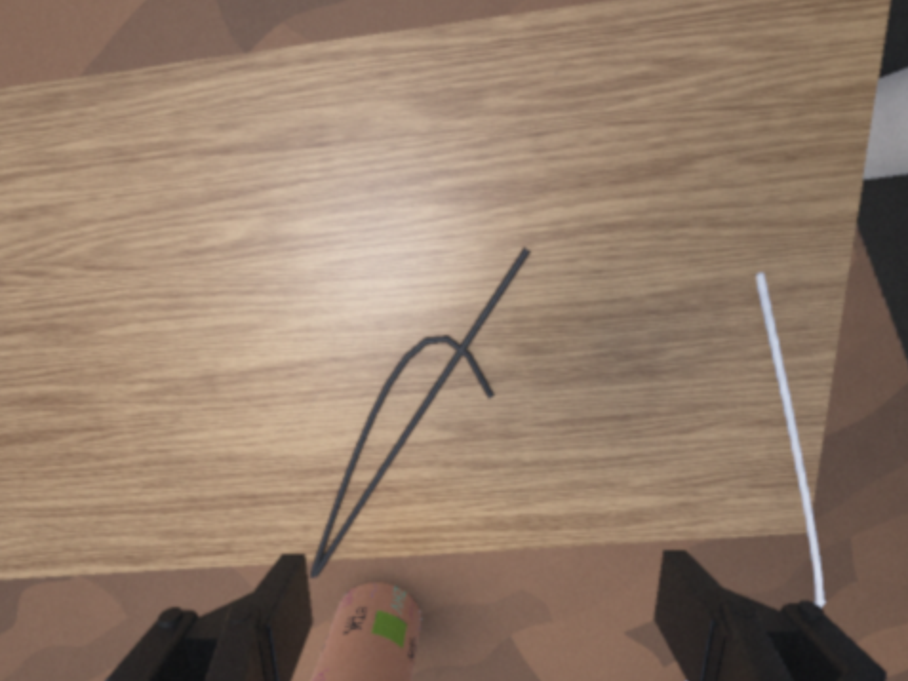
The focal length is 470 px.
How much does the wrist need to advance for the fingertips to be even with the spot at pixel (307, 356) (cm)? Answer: 13.6 cm
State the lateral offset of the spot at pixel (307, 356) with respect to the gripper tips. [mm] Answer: left: 86 mm
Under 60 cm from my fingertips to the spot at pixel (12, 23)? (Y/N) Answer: Y
